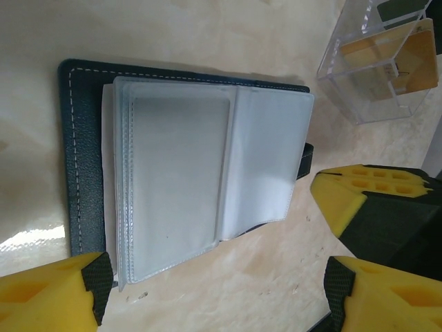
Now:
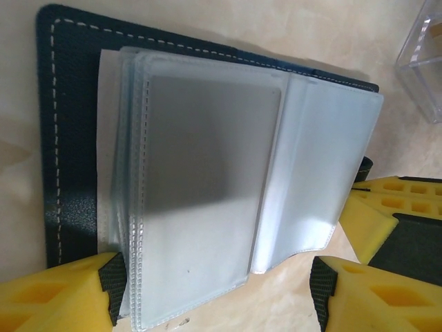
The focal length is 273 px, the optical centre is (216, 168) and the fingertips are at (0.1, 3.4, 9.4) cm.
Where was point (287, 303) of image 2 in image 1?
[238, 282]
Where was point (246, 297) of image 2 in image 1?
[199, 273]
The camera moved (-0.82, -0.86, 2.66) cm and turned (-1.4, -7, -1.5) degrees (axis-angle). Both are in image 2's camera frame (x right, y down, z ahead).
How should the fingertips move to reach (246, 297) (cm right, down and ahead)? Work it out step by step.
Match in image 1: (199, 273)
Lens distortion: small
Corrected for the turn = (199, 273) rotated by (1.4, 7, 1.5) degrees = (230, 265)
Disparity in y = 265 - 297 = -32 px
Pixels from centre = 265 - 168 = 97 px
Depth = (focal length · move down - pixels from centre · move ahead) / disparity = (273 · (-0.86) - 97 · 2.66) / (-32) = (-234.78 - 258.02) / (-32) = -492.8 / (-32) = 15.4 cm
Right of the camera = (x - centre x) · depth / focal length = (246 - 216) · 15.4 / 273 = 1.7 cm
Down from the camera = (y - centre y) · depth / focal length = (297 - 168) · 15.4 / 273 = 7.3 cm
Offset = (right, down, depth) - fingertips = (1.7, 7.3, 15.4) - (0.1, 3.4, 9.4) = (1.6, 3.9, 6.0) cm
If I closed now, would that point be between the fingertips? no
